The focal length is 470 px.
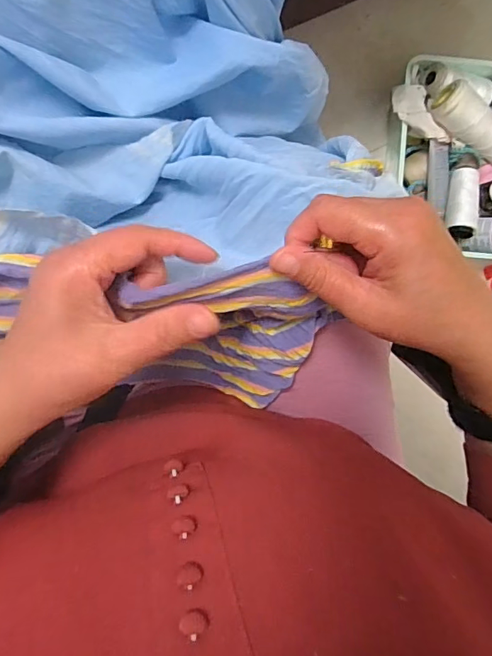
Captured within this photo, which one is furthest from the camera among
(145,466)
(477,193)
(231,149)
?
(477,193)

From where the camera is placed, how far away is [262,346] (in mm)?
363

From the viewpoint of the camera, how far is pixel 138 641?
202 millimetres

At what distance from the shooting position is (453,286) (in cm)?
24.6

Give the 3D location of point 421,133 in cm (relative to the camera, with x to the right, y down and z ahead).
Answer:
(27.9, -31.4, 71.9)

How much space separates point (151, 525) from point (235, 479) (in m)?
0.051

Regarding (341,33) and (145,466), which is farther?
(341,33)

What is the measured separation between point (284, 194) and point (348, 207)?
8.8 cm

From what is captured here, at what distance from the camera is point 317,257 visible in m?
0.254

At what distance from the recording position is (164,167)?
39.8 cm

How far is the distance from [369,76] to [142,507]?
825mm

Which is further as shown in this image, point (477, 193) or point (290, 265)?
point (477, 193)

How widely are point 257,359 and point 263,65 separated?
265 millimetres

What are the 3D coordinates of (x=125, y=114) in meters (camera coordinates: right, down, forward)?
(-0.105, -0.187, 0.387)

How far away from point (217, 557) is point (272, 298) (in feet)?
0.465

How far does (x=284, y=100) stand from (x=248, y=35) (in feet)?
0.270

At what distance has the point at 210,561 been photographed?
0.738 ft

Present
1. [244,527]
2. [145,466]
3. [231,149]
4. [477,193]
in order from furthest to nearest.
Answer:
[477,193]
[231,149]
[145,466]
[244,527]

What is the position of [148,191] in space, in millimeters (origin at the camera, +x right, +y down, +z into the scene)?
(-89, -126, 412)

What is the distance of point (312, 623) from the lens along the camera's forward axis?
0.207 m

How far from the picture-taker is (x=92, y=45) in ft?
1.229

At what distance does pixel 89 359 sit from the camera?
0.787ft
